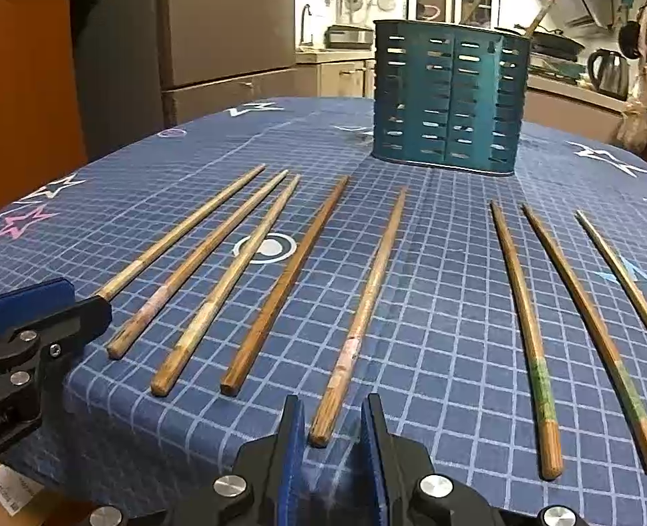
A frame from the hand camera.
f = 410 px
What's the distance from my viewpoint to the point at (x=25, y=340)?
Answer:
11.5cm
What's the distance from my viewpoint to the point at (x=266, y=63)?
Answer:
109.0cm
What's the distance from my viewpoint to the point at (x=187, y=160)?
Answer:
40.9cm
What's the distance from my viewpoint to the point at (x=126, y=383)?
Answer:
14.1cm
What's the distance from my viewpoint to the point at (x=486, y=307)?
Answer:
18.5cm
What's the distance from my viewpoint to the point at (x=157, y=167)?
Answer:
39.5cm
